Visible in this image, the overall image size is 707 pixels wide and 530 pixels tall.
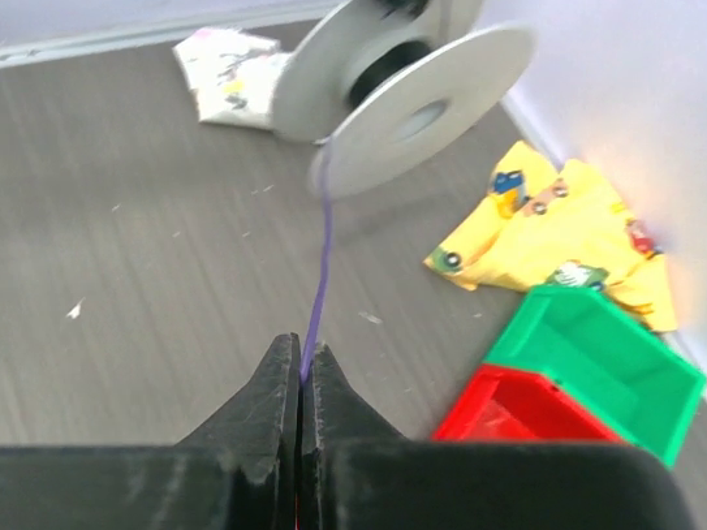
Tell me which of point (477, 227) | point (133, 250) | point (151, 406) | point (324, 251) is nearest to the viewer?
point (151, 406)

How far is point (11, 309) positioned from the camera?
0.499 m

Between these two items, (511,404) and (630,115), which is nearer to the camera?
(511,404)

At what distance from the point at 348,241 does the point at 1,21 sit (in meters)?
0.507

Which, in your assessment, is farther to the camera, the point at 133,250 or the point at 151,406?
the point at 133,250

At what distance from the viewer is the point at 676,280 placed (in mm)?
692

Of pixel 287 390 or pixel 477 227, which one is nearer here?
pixel 287 390

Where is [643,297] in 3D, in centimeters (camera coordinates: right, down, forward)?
(32.7, 3.7, 65.6)

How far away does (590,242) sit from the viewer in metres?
0.692

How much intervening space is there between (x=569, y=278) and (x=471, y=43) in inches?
14.36

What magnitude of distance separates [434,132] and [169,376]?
0.321 m

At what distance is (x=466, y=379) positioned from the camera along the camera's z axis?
1.937 feet

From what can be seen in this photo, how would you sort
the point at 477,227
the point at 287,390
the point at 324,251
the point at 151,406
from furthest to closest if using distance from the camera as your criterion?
the point at 477,227, the point at 324,251, the point at 151,406, the point at 287,390

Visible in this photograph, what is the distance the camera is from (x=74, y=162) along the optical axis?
0.588 m

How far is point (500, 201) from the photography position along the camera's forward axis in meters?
0.688

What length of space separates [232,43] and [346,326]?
1.220ft

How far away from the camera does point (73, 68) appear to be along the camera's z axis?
2.114 feet

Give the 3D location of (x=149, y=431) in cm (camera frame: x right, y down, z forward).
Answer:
(-18.2, 14.8, 48.3)

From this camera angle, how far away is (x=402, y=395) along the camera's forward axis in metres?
0.564

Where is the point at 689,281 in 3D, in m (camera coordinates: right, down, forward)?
(0.389, 0.020, 0.678)

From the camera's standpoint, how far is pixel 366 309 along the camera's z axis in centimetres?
59.8

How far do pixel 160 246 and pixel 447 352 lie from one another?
318 millimetres

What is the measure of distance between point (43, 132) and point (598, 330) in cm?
63.1
